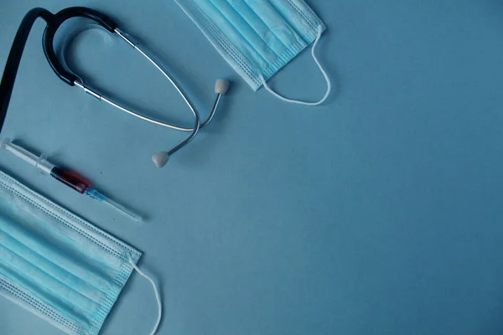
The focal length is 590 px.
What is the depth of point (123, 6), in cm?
61.5
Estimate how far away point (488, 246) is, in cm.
59.1
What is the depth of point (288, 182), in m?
0.59
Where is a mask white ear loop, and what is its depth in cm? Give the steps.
Position in the image: (320, 69)
Opposite edges: (285, 100), (322, 28)
Apparent span = sqrt((322 - 285)^2 + (100 - 28)^2) = 81 px
Real span: about 8.4 cm
Depth = focal length * real span / apparent span = 590 * 8.4 / 81 = 61.2 cm
